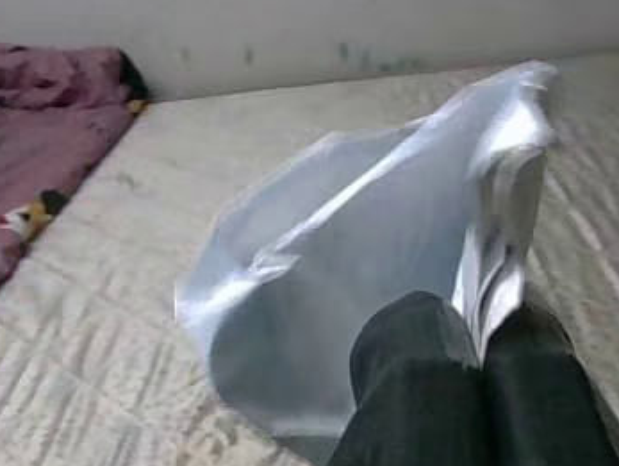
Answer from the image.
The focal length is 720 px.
1. Pixel (x=302, y=254) is how far from the camera (cm)?
It's about 12.5 centimetres away.
2. Estimate the distance from the camera to pixel (x=373, y=240). I need it in cm.
Pixel (x=373, y=240) sits about 12.3 centimetres away.
3. Tell me if pixel (x=368, y=233) is farther away than pixel (x=93, y=361). (Y/N)
N.
4. Report the depth difference of pixel (x=575, y=270) with respect to pixel (x=314, y=320). I need it in cm.
The gap is 63.2 centimetres.
5. How far into the scene is pixel (x=79, y=122), counting from the camera (cm)?
Its depth is about 130.4 centimetres.
6. What's the distance between pixel (x=368, y=233) and pixel (x=93, y=361) (cm)?
It's about 69.0 centimetres.
